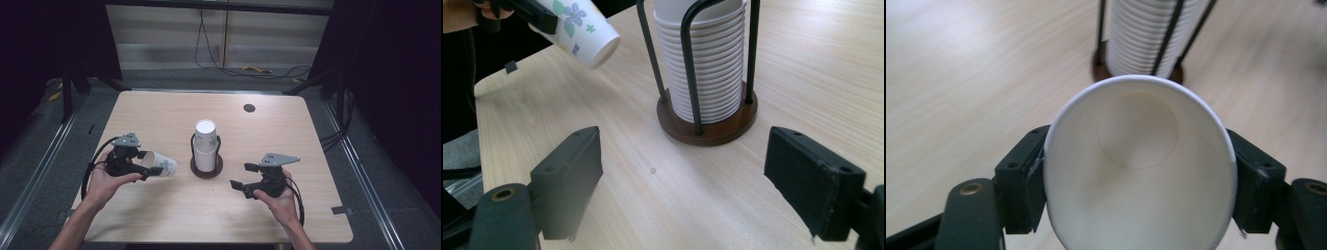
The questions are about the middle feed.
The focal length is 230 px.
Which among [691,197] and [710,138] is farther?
[710,138]

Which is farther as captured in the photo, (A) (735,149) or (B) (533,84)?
(B) (533,84)

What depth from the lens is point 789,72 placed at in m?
0.267

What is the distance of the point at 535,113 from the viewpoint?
32.0 cm

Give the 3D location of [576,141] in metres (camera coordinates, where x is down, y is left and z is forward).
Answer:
(0.006, 0.032, 0.083)

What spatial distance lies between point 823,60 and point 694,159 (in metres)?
0.206

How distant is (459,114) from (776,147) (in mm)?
1534

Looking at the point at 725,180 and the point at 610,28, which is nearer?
the point at 725,180

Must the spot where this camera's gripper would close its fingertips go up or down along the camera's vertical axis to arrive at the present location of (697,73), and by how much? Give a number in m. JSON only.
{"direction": "up", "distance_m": 0.048}

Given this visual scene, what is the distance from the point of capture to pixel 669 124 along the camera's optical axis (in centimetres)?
23.3

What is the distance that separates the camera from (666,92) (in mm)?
270

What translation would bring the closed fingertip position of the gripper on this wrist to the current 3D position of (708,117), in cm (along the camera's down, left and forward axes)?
(-1.4, -3.4, 10.2)

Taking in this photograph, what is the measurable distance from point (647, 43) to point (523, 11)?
0.420 ft

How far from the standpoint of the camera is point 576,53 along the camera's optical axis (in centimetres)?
24.5

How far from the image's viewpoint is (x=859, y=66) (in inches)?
9.86

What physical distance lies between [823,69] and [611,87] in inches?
10.51

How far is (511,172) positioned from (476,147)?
1323 mm

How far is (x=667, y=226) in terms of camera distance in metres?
0.175

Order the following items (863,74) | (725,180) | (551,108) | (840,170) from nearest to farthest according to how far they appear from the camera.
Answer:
(840,170) → (725,180) → (863,74) → (551,108)

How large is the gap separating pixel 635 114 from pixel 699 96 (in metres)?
0.100

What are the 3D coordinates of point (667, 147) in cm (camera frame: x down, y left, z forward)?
(2.3, -0.5, 22.8)

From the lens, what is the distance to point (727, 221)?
169 mm

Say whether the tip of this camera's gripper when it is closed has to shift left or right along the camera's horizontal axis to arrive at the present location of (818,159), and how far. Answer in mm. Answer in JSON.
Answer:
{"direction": "right", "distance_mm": 40}

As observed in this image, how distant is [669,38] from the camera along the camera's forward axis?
0.172 metres

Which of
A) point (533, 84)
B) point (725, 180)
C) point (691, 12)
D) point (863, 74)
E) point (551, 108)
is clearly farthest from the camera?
point (533, 84)

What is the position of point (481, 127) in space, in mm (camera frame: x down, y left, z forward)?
(4, 263, 325)

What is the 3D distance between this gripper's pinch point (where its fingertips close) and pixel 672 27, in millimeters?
92
